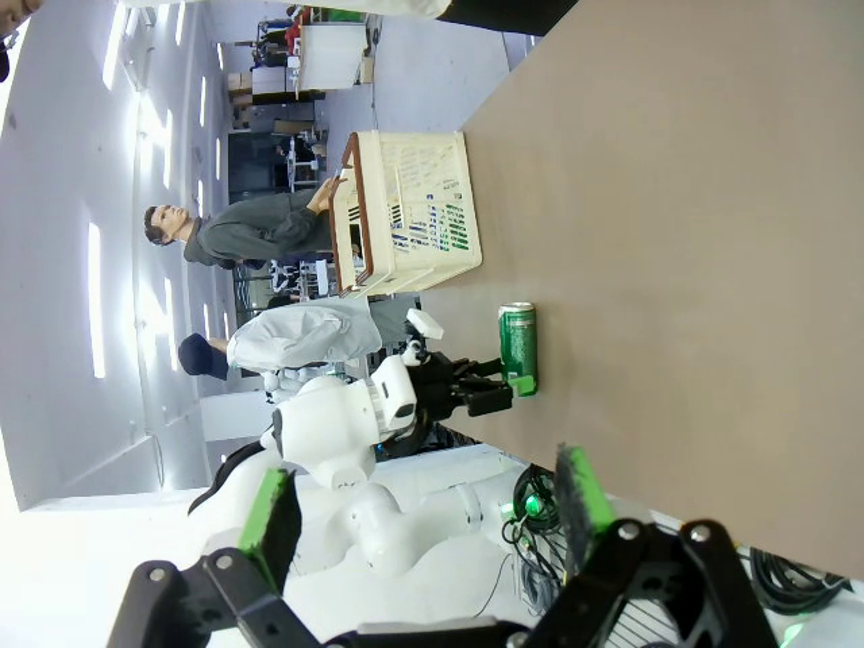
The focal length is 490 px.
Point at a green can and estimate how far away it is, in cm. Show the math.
Location: (517, 317)
Opposite edges: (516, 302), (521, 395)
Size in the image = √((521 - 516)² + (395 - 302)²) = 93 px
Physical size ≈ 13.1 cm
Distance = focal length × physical size / size in the image = 490 × 13.1 / 93 = 69.0 cm
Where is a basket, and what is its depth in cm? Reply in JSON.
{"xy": [400, 196], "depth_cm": 78.9}
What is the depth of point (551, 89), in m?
0.561
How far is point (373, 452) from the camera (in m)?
0.645
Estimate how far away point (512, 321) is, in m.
0.670
